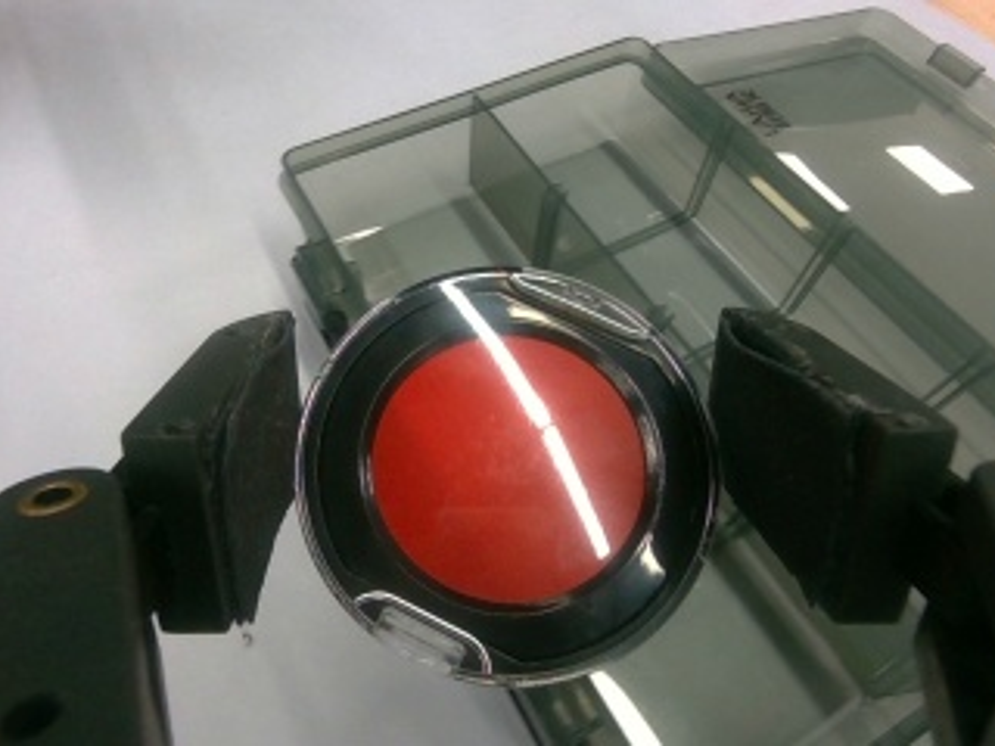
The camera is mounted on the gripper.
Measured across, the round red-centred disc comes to 0.04 meters.
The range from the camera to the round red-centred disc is 0.09 meters.
